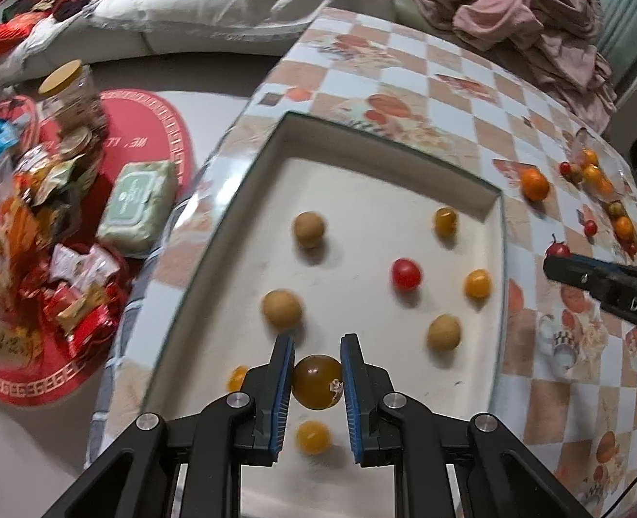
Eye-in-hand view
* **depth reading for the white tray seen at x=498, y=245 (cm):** 22
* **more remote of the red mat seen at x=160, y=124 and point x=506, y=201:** red mat seen at x=160, y=124
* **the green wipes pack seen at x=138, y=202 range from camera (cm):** 37
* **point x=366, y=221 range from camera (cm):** 24
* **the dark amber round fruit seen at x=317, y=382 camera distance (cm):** 11
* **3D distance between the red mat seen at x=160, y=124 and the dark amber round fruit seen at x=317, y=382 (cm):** 62
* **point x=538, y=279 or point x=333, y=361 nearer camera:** point x=333, y=361
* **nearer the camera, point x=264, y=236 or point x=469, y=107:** point x=264, y=236
